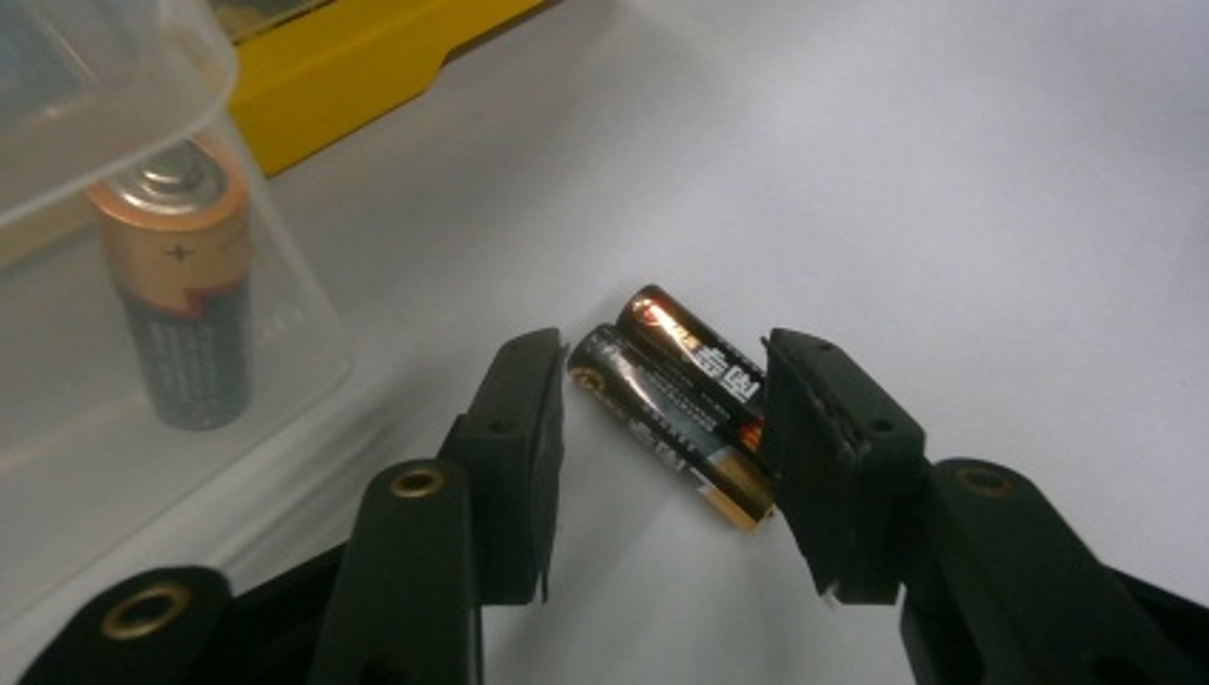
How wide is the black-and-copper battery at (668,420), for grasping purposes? 0.5 in
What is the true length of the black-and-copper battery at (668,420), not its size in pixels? 1.9 in
